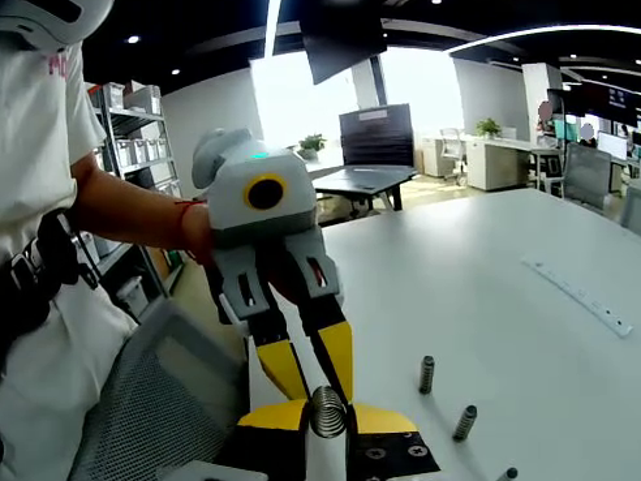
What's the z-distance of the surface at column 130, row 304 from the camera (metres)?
1.568

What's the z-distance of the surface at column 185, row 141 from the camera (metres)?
3.599

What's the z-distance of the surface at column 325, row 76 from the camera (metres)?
0.988

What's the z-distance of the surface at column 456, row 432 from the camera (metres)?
0.207

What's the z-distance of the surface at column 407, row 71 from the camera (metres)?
3.917

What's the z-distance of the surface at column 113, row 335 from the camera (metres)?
0.220

